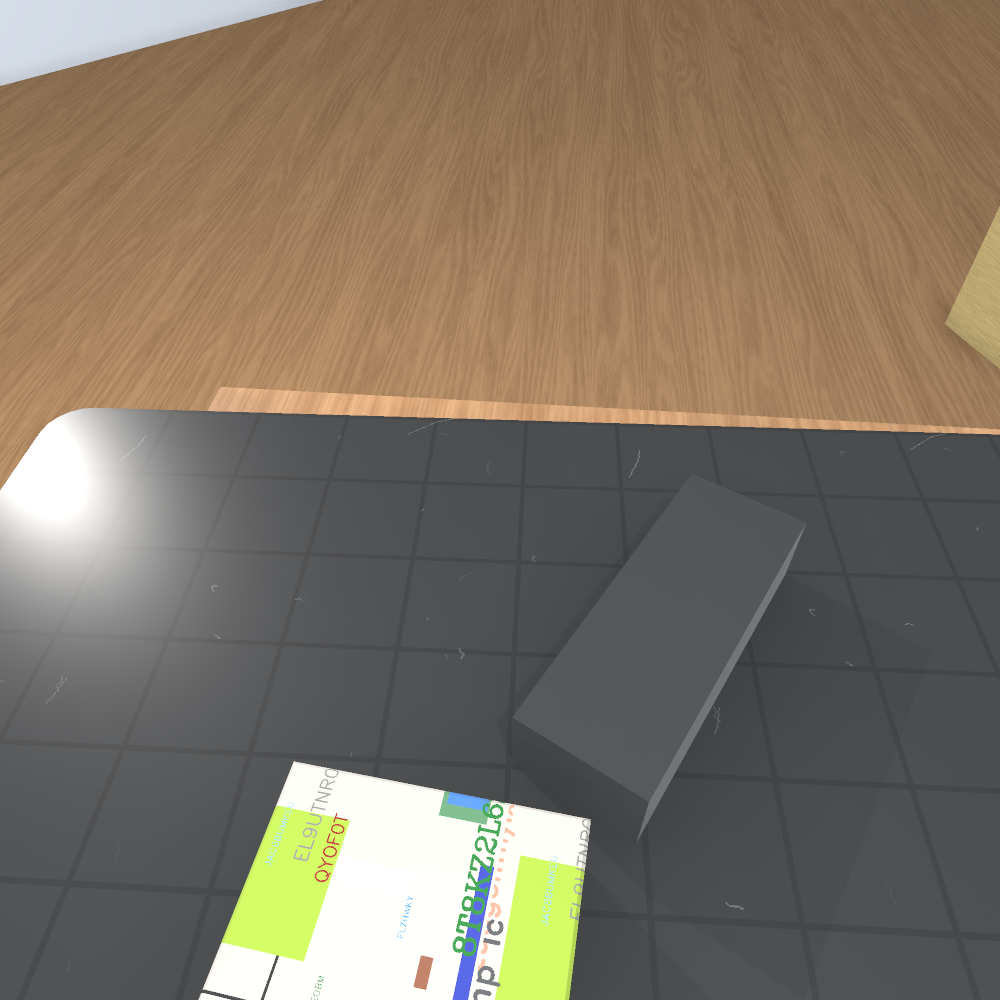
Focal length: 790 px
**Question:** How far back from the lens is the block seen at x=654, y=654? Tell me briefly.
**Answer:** About 20.7 centimeters from the camera.

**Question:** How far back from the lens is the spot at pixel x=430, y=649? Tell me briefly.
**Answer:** About 23.8 centimeters from the camera.

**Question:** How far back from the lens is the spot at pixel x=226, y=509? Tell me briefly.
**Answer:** About 27.8 centimeters from the camera.

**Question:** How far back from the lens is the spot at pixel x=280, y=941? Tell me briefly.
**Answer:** About 15.7 centimeters from the camera.

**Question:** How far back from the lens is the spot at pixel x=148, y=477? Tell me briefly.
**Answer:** About 29.0 centimeters from the camera.

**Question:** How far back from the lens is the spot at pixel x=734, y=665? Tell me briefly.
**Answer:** About 23.2 centimeters from the camera.

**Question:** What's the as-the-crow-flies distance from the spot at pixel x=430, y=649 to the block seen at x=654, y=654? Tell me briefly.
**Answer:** I'd say 6.9 centimeters.

